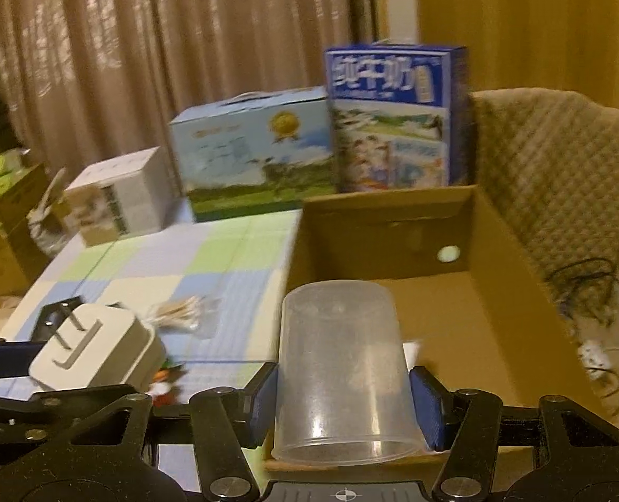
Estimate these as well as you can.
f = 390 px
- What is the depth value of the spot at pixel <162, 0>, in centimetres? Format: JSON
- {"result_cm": 121.2}
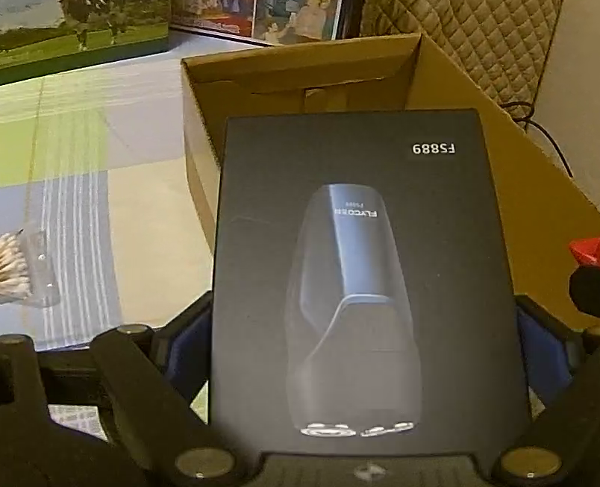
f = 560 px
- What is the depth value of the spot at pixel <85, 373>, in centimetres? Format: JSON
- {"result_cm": 9.3}
